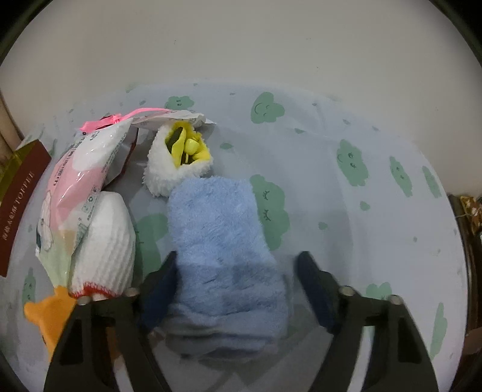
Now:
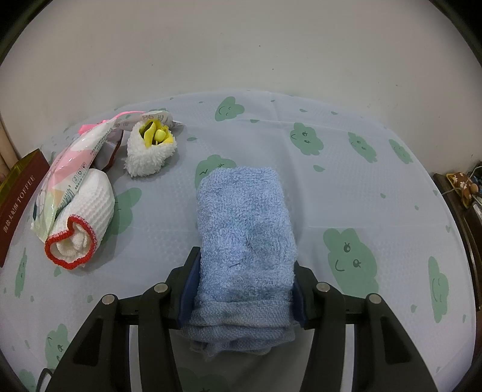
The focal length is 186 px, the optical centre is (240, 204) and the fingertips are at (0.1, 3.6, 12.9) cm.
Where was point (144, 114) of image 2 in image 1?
[171, 115]
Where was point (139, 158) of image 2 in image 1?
[167, 182]
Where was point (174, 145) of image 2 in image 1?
[211, 162]
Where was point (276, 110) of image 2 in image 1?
[320, 119]
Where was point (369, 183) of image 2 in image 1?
[405, 223]
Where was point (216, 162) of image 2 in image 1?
[261, 186]
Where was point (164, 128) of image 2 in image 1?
[197, 136]
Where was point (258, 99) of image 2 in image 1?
[299, 99]
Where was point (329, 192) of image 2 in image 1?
[373, 236]
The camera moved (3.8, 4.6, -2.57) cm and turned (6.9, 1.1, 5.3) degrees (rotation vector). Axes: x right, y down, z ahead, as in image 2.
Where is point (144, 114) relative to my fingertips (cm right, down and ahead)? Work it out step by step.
Same point in image 1: (171, 115)
Lens distortion: too large to triangulate
Depth by eye ≈ 16.1 cm
Right of the camera ≈ -10.2 cm
Down from the camera ≈ -9.5 cm
Offset = (right, down, depth) − fingertips = (-10.2, -9.5, 16.1) − (0.1, 3.6, 12.9) = (-10.3, -13.1, 3.2) cm
Between the fingers? no
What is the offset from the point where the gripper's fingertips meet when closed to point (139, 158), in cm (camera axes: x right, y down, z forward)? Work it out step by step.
Same point in image 1: (167, 182)
Lens distortion: too large to triangulate
Depth by eye ≈ 14.9 cm
Right of the camera ≈ -9.3 cm
Down from the camera ≈ -4.2 cm
Offset = (right, down, depth) − fingertips = (-9.3, -4.2, 14.9) − (0.1, 3.6, 12.9) = (-9.4, -7.8, 2.0) cm
Between the fingers? no
